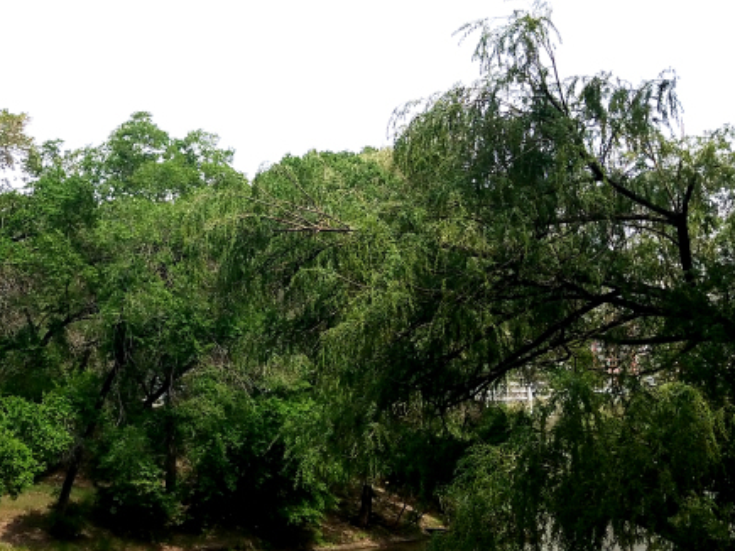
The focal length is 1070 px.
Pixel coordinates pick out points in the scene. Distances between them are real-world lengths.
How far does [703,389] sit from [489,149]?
2.96 m

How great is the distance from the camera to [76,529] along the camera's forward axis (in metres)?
33.4

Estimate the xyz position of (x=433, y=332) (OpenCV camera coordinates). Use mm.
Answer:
(630, 566, 11122)

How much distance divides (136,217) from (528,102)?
949 inches

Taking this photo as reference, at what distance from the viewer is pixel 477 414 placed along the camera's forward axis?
40.4 feet

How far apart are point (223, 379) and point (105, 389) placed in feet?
13.1

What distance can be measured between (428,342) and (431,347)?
7 centimetres

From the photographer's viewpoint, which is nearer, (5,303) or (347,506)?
(5,303)

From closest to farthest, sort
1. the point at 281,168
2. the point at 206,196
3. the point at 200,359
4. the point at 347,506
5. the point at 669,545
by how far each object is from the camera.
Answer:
the point at 669,545 → the point at 281,168 → the point at 206,196 → the point at 200,359 → the point at 347,506

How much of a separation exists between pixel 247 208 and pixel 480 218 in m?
3.09

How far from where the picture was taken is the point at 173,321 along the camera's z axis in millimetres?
32233

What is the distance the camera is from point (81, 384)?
112ft

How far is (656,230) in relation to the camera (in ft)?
36.8

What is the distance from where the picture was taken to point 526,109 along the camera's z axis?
35.9 feet

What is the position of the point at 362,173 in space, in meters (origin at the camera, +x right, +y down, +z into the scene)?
(-0.10, -1.49, 15.75)

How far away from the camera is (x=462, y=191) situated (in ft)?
36.1

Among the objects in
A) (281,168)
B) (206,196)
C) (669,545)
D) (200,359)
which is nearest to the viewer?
(669,545)

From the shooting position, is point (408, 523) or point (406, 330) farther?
point (408, 523)

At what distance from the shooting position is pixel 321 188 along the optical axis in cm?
1303

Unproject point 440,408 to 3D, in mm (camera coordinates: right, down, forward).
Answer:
(732, 1403, 11752)

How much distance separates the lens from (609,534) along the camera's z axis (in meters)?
11.1

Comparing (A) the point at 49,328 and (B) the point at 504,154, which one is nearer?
(B) the point at 504,154

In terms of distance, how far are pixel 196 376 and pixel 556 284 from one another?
78.7 ft
